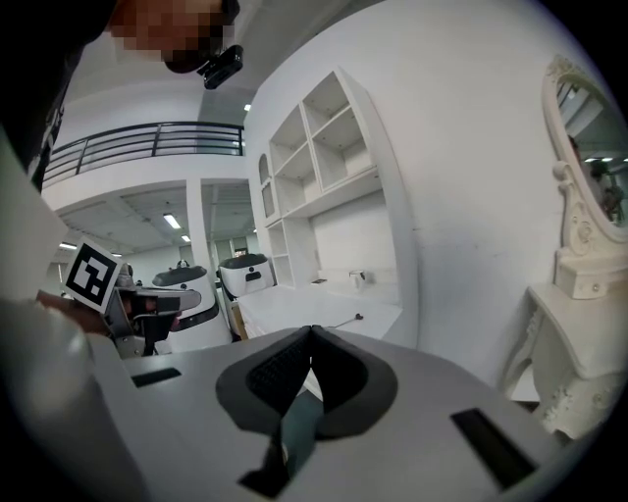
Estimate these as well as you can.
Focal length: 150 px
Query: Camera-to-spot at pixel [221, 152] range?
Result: 1992 mm
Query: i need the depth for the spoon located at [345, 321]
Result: 485 mm
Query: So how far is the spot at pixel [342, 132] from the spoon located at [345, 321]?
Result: 853 mm
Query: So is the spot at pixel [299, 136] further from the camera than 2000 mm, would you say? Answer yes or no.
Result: no
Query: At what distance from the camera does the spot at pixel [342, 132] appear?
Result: 617 mm
